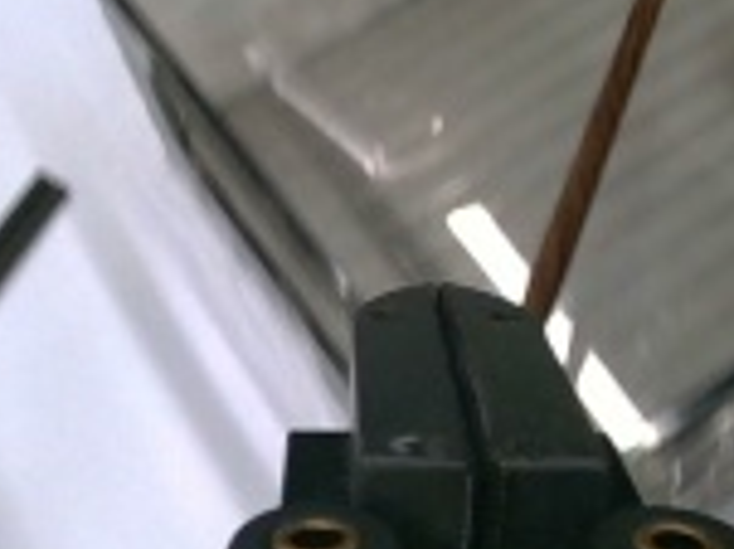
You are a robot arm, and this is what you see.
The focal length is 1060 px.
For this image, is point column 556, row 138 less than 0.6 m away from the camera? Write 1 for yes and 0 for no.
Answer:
1
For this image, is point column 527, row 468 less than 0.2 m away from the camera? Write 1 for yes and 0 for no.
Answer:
1
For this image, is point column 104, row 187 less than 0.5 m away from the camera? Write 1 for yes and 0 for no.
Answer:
1
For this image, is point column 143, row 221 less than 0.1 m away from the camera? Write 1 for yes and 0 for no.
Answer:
0
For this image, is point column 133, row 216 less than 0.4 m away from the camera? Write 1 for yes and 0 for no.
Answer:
1
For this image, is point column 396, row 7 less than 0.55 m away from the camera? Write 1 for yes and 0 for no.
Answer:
1
